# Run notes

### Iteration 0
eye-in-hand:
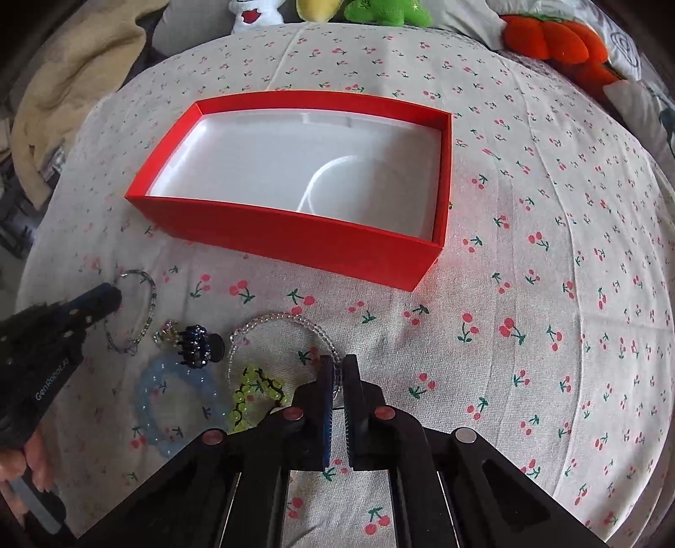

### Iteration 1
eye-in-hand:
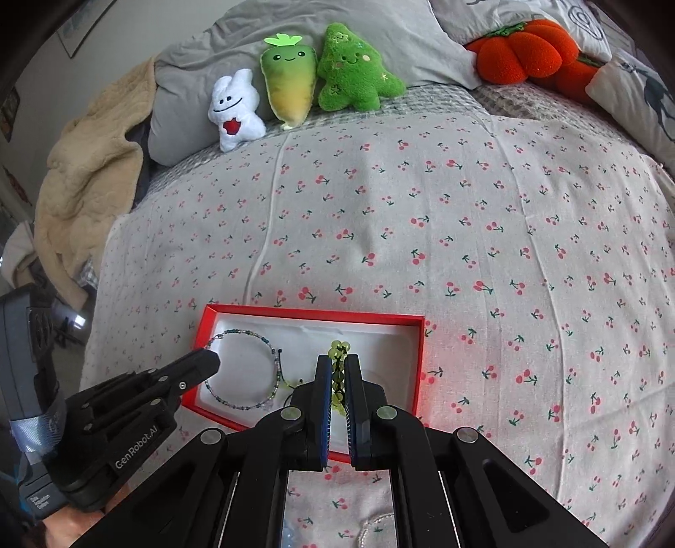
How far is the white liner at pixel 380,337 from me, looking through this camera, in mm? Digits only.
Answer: 168
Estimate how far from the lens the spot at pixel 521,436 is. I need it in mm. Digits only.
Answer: 135

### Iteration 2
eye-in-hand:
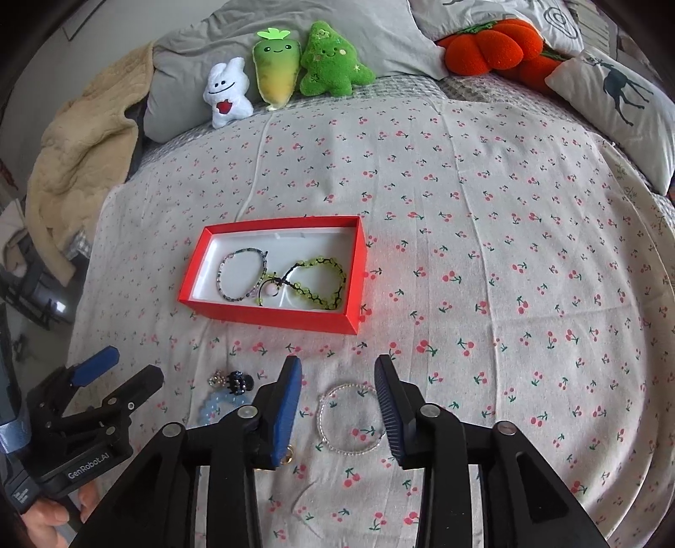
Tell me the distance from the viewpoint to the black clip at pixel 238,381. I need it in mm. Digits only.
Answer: 223
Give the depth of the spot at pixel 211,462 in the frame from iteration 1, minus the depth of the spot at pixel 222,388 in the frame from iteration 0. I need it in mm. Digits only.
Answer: -71
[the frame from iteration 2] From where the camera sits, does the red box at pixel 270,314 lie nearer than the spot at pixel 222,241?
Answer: yes
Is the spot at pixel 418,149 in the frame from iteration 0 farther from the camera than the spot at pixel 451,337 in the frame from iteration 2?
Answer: no
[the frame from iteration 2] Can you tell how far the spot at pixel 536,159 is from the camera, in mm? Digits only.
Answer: 257
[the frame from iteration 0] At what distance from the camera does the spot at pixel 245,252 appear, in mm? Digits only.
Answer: 152
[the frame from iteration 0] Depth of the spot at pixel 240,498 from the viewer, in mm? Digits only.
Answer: 43
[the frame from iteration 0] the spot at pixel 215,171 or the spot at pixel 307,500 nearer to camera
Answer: spot at pixel 307,500
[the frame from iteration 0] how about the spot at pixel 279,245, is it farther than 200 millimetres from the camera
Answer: no
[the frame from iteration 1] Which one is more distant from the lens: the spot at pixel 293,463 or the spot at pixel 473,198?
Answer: spot at pixel 473,198
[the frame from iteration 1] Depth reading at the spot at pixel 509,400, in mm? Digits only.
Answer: 153
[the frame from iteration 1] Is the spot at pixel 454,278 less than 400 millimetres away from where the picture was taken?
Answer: yes
